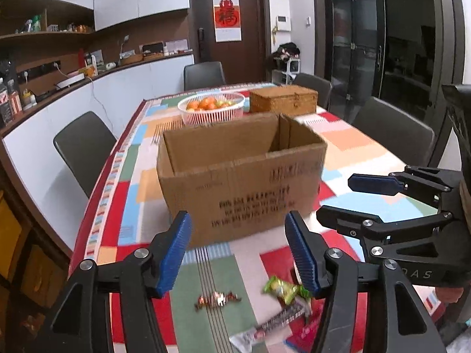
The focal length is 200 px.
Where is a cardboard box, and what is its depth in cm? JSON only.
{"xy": [239, 175], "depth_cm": 24.2}
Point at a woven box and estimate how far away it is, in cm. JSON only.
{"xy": [292, 100], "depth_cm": 70.3}
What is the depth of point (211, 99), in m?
0.76
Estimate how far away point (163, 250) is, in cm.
8.1
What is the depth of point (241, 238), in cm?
31.9
